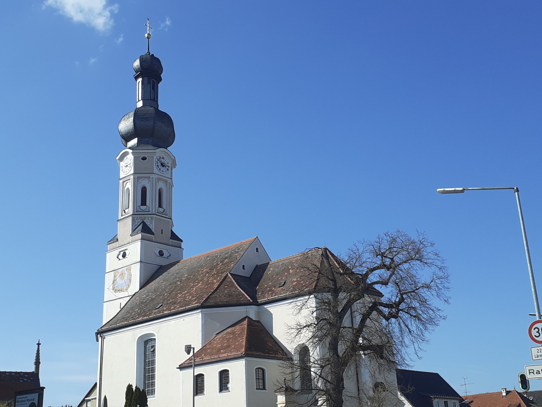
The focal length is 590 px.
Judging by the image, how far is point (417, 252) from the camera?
25672 mm

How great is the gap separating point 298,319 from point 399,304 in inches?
312

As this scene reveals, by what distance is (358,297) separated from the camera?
26.2m

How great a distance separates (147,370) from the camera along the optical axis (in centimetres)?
3712

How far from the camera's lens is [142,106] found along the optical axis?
50938mm

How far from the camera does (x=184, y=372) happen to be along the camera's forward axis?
32.5 metres

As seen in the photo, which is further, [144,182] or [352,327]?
[144,182]

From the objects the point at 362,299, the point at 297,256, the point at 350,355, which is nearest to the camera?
the point at 350,355

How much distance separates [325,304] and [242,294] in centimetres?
905

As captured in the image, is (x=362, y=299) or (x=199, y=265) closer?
(x=362, y=299)

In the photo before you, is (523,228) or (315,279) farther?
(315,279)

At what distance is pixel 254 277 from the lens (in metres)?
38.0

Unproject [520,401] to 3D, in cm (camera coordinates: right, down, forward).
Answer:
(2640, 2086, 6281)

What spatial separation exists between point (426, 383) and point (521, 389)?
4196cm

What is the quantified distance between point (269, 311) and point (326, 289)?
7682mm

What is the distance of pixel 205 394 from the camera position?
101 feet

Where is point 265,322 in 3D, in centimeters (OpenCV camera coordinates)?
(-31, 684, 3431)

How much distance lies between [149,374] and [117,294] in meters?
10.5

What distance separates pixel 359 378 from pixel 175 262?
18.8m

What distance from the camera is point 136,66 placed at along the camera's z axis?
52.7 m

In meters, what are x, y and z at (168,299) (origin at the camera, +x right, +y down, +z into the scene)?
(-6.63, 6.23, 38.53)

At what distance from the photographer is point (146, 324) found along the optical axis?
37.8 m

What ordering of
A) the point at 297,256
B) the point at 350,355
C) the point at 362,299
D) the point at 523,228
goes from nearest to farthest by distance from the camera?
the point at 523,228
the point at 350,355
the point at 362,299
the point at 297,256
